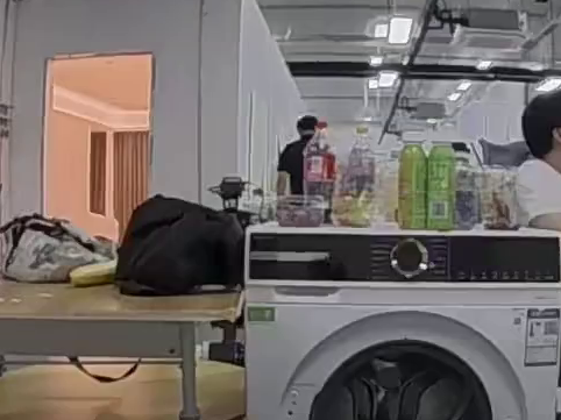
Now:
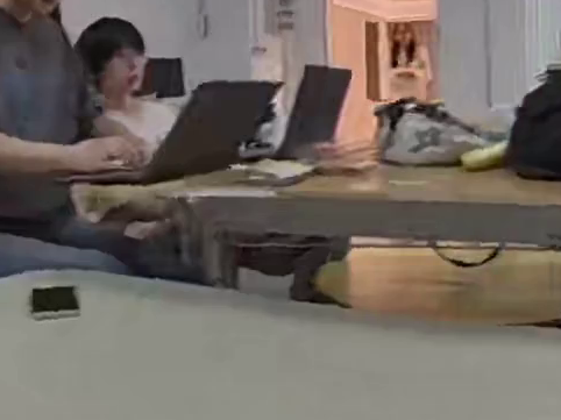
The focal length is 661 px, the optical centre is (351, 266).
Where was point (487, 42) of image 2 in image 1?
[198, 154]
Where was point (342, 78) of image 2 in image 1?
out of view
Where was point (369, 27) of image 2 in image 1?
[96, 136]
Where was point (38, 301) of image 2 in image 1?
out of view
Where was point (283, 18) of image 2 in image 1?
out of view
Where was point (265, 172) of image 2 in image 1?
out of view
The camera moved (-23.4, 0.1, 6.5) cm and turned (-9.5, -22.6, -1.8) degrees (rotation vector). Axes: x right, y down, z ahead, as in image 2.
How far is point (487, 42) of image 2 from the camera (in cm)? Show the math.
Match in image 1: (198, 154)
Lens distortion: too large to triangulate
Estimated depth ~ 581.1 cm
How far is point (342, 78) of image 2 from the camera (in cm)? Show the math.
Match in image 1: out of view, so can't triangulate
Estimated depth ~ 154.8 cm
